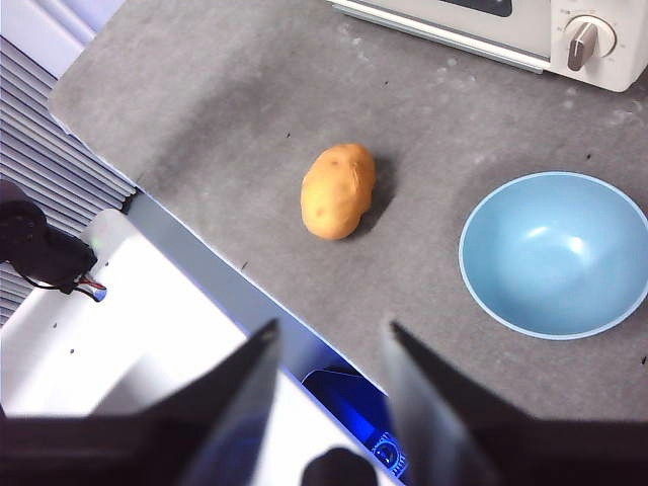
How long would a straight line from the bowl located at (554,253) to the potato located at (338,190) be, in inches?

7.2 inches

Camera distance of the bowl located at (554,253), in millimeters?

361 millimeters

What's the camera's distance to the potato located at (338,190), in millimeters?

400 millimeters

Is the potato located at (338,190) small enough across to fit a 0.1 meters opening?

yes

